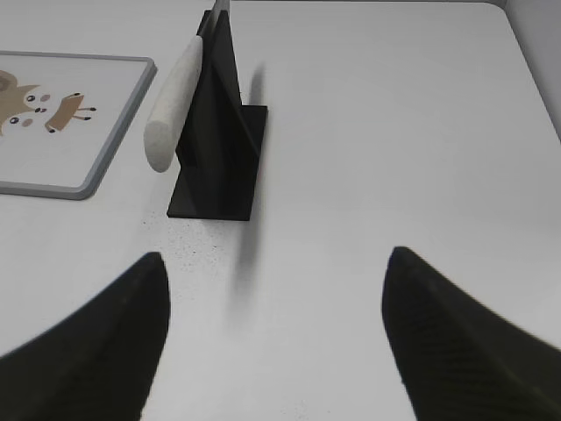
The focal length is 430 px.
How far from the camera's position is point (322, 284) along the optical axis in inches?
13.98

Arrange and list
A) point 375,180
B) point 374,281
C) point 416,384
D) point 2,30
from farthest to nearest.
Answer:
point 2,30 > point 375,180 > point 374,281 > point 416,384

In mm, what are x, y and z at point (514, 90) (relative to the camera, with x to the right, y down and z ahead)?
(261, -117, 489)

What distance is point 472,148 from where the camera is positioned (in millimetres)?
439

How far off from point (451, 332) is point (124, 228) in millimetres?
363

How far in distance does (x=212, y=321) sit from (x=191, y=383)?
47 millimetres

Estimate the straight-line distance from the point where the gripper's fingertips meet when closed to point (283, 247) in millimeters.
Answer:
258

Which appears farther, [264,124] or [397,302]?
[264,124]

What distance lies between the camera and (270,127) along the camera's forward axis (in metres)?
0.471

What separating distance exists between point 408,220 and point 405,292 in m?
0.298

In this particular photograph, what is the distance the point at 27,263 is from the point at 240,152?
21.6 centimetres

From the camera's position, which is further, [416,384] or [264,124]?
[264,124]

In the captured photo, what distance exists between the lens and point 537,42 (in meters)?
0.531

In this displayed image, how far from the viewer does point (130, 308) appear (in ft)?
0.302

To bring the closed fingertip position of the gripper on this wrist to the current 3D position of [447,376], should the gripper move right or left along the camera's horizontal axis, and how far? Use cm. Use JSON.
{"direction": "right", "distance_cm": 3.3}

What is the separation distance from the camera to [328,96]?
0.498 m

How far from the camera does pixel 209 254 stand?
377mm

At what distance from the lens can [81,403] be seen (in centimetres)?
7.0

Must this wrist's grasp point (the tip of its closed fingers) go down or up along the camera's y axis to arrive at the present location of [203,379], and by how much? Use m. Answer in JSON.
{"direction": "down", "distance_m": 0.109}

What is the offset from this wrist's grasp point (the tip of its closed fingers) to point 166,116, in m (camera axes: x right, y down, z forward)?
(-0.070, -0.073, 0.143)

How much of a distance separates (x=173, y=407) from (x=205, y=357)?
39mm

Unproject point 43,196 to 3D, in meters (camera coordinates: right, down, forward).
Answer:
(-0.234, 0.003, 0.425)

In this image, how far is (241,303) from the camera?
34.8 cm

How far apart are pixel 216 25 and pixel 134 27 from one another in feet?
0.944

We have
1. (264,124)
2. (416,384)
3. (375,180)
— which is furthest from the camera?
(264,124)

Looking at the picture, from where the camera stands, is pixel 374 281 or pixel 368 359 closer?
pixel 368 359

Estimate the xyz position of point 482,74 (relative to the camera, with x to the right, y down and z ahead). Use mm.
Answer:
(235, -141, 509)
